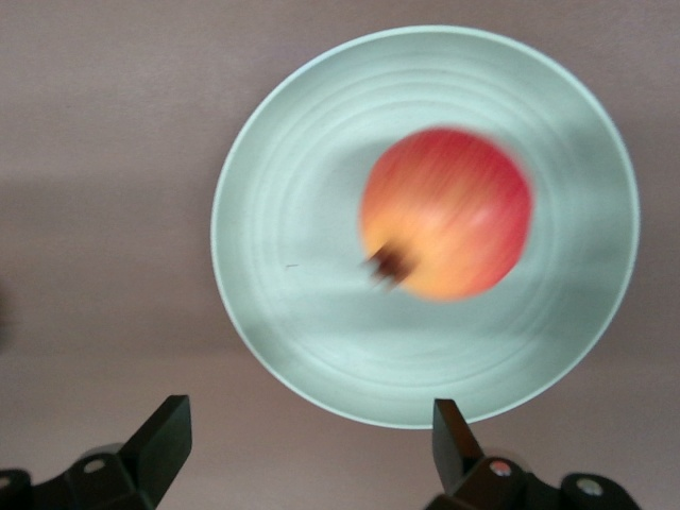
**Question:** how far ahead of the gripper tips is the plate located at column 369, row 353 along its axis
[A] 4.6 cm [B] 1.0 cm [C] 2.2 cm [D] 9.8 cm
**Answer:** [D]

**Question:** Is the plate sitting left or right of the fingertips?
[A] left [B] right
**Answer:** [B]

